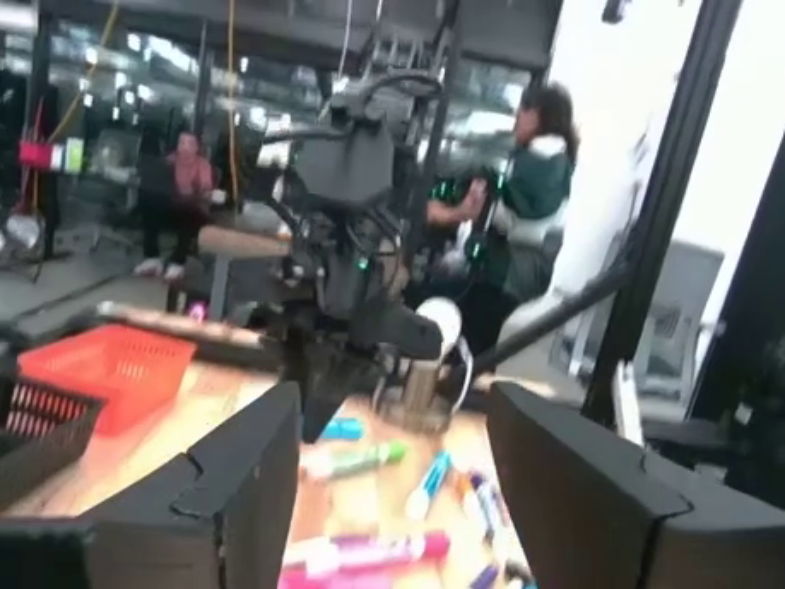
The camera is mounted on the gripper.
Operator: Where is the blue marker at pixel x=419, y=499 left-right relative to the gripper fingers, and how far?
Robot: right: 5.3 centimetres
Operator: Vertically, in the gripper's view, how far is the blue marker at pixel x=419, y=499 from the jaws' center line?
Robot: down: 27.5 centimetres
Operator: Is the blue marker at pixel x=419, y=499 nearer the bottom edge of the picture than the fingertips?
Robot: yes
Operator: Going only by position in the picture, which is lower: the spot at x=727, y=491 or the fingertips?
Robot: the spot at x=727, y=491
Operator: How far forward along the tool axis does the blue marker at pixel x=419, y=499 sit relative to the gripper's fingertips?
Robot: ~32.0 centimetres
